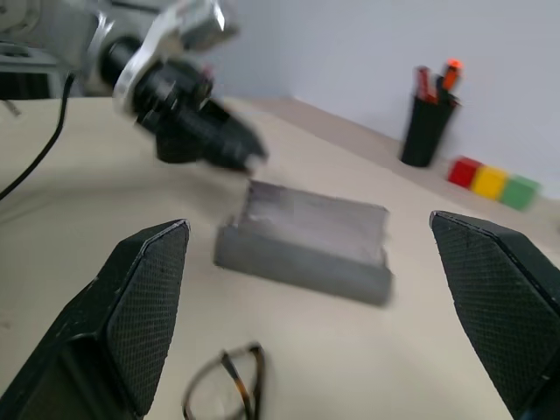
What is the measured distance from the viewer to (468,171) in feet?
1.845

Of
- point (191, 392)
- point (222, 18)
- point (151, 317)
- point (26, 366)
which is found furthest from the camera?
point (222, 18)

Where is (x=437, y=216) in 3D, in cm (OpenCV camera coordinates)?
(4.5, 0.3, 9.7)

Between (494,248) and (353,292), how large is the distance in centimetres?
22.4

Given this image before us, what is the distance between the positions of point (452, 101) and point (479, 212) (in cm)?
20.1

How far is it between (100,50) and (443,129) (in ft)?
1.735

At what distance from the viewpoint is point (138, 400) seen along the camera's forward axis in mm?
66

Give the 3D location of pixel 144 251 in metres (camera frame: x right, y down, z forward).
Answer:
(-0.028, 0.009, 0.072)

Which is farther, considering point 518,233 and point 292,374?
point 292,374

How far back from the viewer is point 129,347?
63 millimetres

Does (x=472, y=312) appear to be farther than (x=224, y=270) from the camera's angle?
No

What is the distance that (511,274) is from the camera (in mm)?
67

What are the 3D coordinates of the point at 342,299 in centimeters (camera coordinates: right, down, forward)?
(5.6, 7.8, 29.0)

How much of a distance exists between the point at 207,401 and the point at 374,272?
0.514 ft

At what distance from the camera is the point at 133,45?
291 millimetres

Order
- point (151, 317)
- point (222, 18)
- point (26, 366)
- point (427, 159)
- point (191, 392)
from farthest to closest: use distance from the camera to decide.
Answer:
point (427, 159) → point (222, 18) → point (191, 392) → point (151, 317) → point (26, 366)

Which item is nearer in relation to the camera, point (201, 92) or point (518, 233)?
point (518, 233)

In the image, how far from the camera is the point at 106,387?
0.060 metres

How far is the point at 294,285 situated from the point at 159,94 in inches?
7.52

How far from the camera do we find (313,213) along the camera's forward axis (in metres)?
0.359

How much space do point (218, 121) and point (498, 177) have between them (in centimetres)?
46.6

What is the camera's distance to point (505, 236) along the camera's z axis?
0.073m

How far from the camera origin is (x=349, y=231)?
35.7 centimetres
